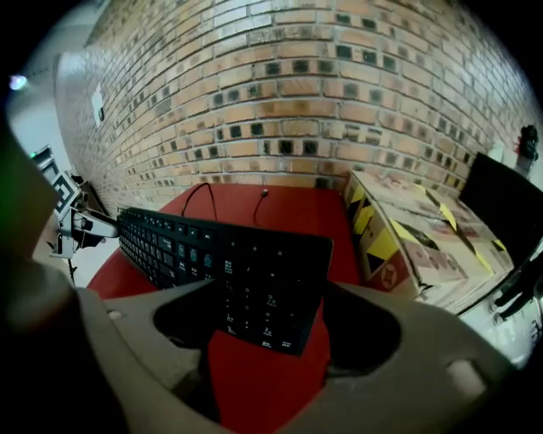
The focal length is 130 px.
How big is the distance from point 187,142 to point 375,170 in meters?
0.721

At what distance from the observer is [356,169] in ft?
1.204

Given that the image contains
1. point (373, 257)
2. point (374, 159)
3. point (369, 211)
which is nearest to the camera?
point (373, 257)

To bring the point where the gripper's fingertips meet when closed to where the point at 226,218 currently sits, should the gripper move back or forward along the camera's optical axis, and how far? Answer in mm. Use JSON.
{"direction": "forward", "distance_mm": 218}

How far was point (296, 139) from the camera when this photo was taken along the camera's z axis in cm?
35.8

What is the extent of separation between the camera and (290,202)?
1.196ft

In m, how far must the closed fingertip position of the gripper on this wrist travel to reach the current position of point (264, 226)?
0.188

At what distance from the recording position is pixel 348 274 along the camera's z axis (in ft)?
0.615

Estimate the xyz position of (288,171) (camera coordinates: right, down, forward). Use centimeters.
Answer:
(5.9, -16.7, 43.2)

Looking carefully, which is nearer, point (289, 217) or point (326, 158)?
point (289, 217)

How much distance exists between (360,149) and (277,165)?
27.5 cm

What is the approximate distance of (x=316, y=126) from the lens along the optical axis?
12.61 inches

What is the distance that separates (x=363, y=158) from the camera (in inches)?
13.34

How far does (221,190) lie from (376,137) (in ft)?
1.815

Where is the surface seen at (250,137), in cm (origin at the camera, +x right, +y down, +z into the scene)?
(-7.1, -27.2, 38.3)

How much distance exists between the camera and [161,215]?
10.8 cm

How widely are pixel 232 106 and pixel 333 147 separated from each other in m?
0.347

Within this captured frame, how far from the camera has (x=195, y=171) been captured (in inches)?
20.25

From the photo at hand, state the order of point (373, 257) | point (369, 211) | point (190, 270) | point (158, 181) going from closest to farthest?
1. point (190, 270)
2. point (373, 257)
3. point (369, 211)
4. point (158, 181)

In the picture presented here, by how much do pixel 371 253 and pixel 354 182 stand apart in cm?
21.2

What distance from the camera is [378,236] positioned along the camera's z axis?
18.6cm

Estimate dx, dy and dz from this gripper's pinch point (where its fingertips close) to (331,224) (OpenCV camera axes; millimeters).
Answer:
(145, -42, 177)

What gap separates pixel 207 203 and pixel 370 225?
0.449 meters

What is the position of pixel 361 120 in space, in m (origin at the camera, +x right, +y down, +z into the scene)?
(0.257, -0.286, 0.273)

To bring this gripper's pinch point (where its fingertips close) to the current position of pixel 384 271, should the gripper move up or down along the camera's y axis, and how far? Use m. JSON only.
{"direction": "down", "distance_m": 0.027}

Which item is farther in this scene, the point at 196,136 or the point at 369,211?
the point at 196,136

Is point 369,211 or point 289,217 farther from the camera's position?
point 289,217
